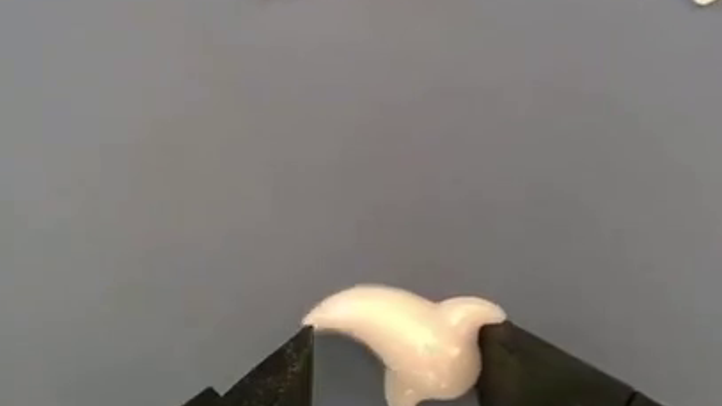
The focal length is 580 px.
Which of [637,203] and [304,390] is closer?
[304,390]

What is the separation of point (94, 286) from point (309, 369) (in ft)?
0.172

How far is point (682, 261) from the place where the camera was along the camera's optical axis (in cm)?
11.2

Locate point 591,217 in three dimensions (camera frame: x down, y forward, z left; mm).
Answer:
(3, 113, -44)

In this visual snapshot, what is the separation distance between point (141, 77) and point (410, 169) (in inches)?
2.31

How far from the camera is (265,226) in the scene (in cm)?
11.3

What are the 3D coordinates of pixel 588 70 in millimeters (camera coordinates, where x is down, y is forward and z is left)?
(-26, 118, -45)

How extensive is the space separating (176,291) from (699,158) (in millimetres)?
106

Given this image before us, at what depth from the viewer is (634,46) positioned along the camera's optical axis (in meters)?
0.119

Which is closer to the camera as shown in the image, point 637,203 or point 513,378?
point 513,378

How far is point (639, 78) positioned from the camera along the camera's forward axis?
0.118 m

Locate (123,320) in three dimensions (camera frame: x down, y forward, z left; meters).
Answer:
(0.023, 0.110, 0.047)

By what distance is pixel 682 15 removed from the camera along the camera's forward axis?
120 millimetres

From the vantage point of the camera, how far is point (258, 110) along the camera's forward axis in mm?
117

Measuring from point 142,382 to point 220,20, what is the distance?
75 millimetres

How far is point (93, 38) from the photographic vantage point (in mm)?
120

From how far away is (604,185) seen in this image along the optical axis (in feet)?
0.376

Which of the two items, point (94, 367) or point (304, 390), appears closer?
point (304, 390)

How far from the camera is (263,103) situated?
0.384 feet

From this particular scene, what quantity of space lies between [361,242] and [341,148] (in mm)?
19
